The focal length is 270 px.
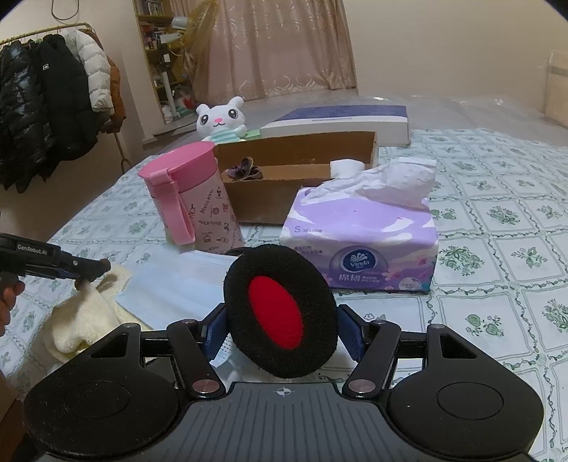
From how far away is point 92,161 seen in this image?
4.125ft

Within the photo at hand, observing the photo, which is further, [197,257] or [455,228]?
[455,228]

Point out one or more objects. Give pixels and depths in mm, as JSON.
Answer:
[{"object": "purple tissue pack", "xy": [362, 242], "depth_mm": 204}, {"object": "flat blue-white box", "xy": [341, 119], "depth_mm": 552}]

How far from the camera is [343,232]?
210 mm

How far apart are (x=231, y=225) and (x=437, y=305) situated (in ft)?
0.78

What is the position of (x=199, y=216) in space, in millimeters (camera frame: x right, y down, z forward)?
(-89, -30, 270)

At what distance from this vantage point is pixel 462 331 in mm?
173

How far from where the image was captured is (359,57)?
1064 mm

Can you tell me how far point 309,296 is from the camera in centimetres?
13.7

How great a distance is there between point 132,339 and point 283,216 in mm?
275

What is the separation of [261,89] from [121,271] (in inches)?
82.83

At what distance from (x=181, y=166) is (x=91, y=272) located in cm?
15.2

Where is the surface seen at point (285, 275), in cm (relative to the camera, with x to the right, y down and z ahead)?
(0.1, 1.7, 14.3)

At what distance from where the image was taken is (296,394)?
5.9cm

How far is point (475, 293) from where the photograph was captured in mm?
197

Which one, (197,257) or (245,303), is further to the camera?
(197,257)

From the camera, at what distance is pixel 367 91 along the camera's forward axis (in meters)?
1.17

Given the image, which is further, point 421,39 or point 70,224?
point 421,39
